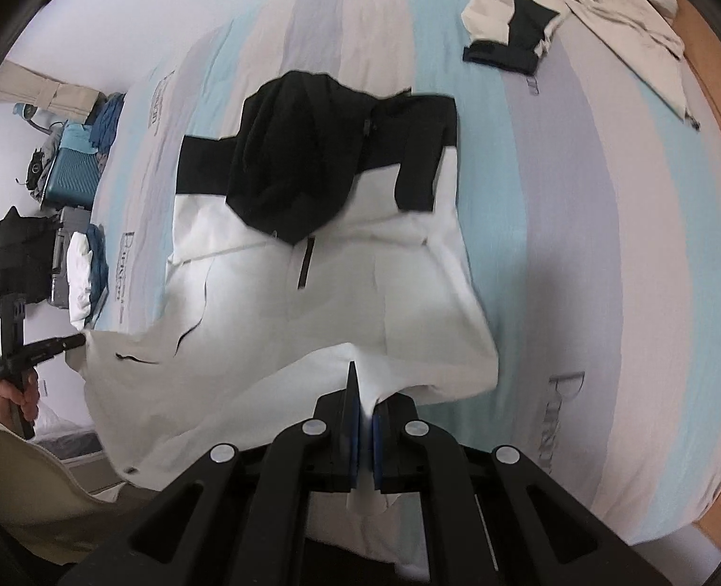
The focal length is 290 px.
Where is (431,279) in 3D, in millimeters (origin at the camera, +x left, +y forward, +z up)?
(-82, 329, 16)

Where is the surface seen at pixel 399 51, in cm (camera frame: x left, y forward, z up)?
(-6.6, 37.7, 42.7)

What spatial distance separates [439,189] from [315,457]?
0.339 metres

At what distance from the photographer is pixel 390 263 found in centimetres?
35.1

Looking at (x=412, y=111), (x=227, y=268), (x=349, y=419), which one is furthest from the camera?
(x=227, y=268)

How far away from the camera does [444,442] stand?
0.227 ft

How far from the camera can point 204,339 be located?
45.5cm

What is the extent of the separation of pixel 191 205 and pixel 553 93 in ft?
2.132

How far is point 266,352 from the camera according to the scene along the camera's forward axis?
408 mm

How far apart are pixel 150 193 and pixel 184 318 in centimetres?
41.1

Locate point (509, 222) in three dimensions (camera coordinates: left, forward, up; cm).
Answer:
(-18.8, 32.5, 9.0)

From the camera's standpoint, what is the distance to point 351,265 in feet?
1.216

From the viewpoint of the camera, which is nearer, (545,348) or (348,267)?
(545,348)

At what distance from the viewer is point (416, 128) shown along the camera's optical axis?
0.343m

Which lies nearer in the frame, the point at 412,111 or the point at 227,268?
the point at 412,111

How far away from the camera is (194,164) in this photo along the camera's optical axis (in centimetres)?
41.8

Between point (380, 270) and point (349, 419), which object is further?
point (380, 270)

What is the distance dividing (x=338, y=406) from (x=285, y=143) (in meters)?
0.387

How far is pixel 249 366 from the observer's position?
1.365ft

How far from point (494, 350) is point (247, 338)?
349 millimetres

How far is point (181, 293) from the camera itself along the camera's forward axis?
0.488 metres

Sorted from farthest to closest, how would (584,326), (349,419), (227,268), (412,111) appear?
(227,268) > (412,111) > (584,326) > (349,419)

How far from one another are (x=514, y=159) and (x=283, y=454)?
0.415m
